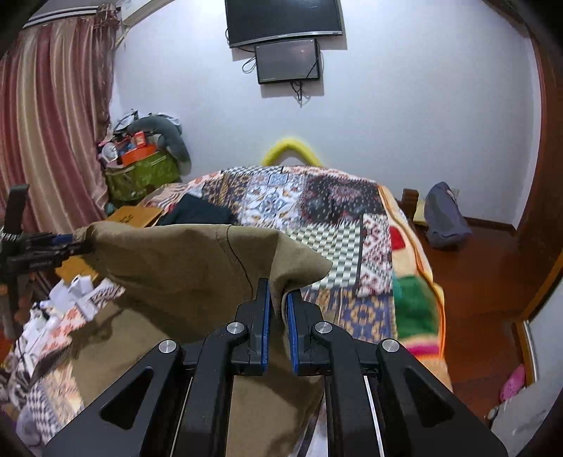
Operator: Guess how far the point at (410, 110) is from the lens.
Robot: ~102.8 cm
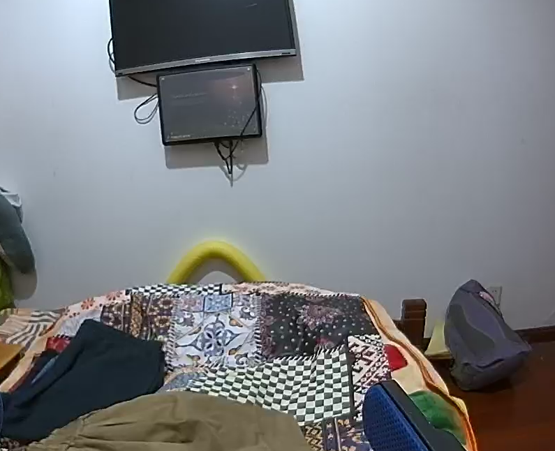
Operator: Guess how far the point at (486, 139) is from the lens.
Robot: ~170.0 cm
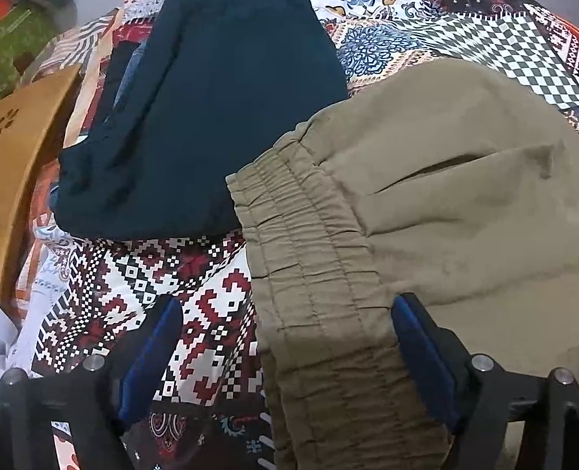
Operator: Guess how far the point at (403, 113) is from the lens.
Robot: ~16.3 cm
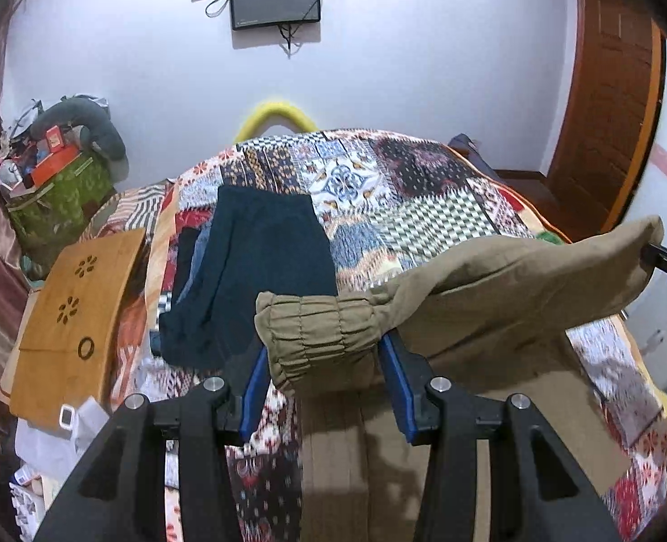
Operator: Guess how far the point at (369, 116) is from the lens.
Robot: ~133.6 cm
